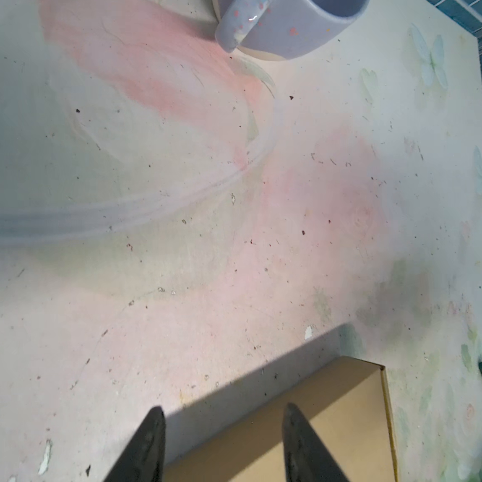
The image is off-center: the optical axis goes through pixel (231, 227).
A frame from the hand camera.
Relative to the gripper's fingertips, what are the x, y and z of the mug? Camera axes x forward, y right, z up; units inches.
(3.5, 1.6, 7.6)
